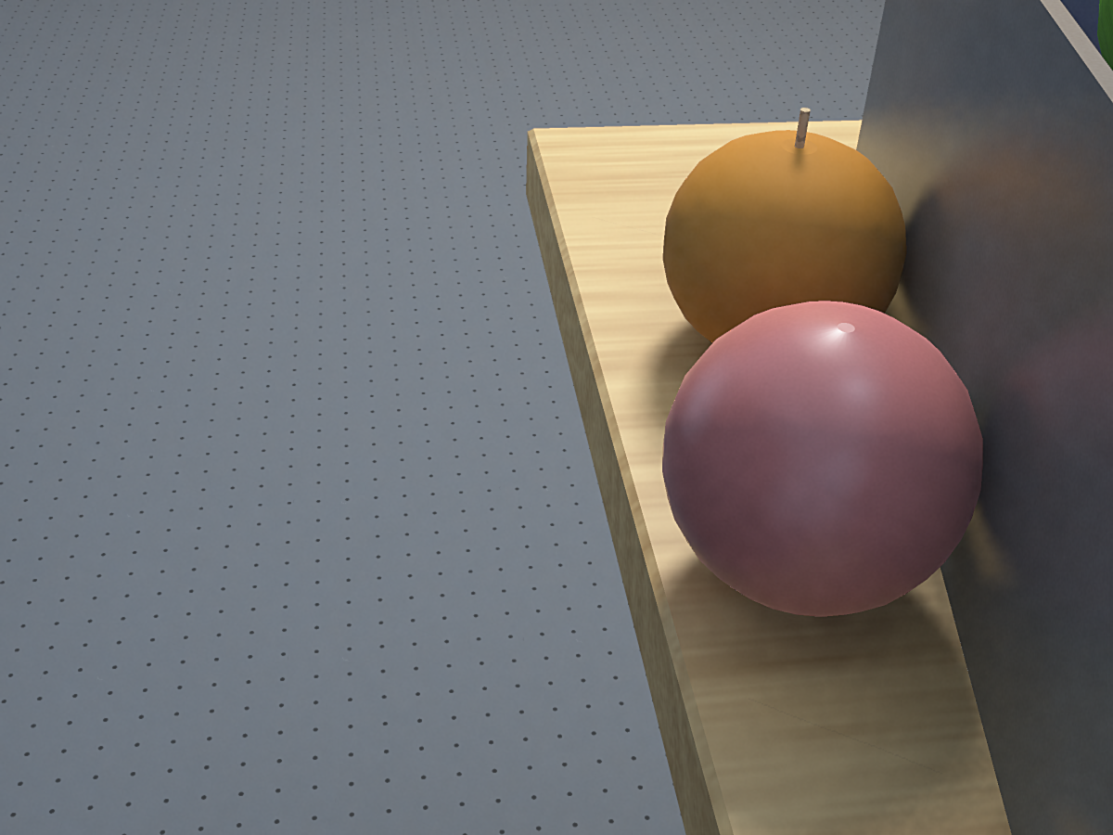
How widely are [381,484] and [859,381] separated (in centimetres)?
115.4

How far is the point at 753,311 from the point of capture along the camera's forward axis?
12.90 inches

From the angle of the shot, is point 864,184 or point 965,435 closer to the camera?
point 965,435

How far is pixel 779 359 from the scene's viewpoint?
0.250 meters

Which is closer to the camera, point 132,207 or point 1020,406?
point 1020,406

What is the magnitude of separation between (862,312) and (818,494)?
0.042 meters

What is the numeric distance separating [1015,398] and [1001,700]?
0.194 ft

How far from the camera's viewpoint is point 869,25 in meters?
2.500

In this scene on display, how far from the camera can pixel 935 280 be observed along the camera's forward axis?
1.036 ft

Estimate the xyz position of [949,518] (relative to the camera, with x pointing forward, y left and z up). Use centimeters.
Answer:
(25.0, -7.7, -2.0)

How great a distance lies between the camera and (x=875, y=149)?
0.392 metres

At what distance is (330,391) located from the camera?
149.7cm

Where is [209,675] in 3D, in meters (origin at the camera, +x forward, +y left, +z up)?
(1.153, 0.312, -0.232)

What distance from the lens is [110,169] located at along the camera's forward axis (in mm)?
1912

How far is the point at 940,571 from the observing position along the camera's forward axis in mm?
296

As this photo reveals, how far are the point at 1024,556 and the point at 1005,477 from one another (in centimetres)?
1.9
